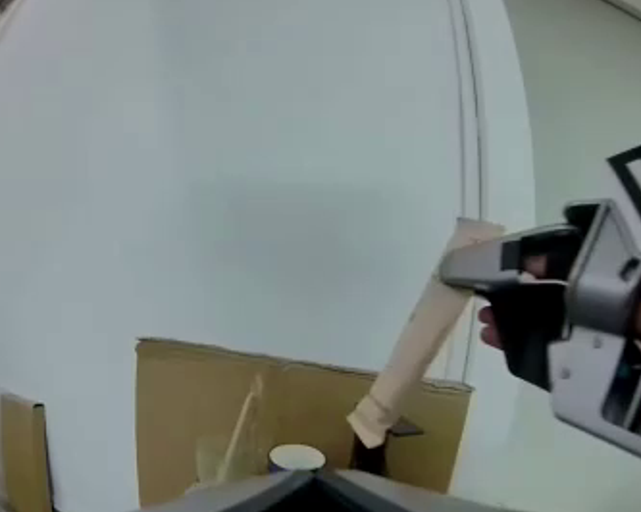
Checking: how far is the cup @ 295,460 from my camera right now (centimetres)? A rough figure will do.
About 30 centimetres.
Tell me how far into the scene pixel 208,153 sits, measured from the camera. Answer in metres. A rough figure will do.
Maybe 0.56 metres.
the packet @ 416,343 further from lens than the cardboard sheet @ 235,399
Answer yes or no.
No.
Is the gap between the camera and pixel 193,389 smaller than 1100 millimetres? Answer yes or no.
Yes.
